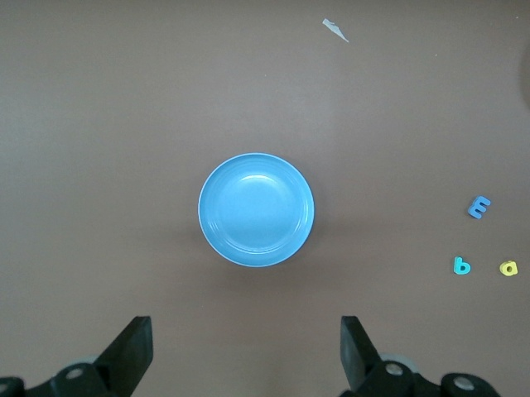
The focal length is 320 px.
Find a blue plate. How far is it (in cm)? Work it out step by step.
Position in the image: (257, 206)
Endpoints: (198, 210), (313, 210)
Size in the image = 313 - 198 = 115 px
Physical size: about 19.6 cm
Distance = focal length * physical size / size in the image = 320 * 19.6 / 115 = 54.5 cm
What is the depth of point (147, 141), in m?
0.56
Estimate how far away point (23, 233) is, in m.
0.59
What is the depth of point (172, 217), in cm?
57.6
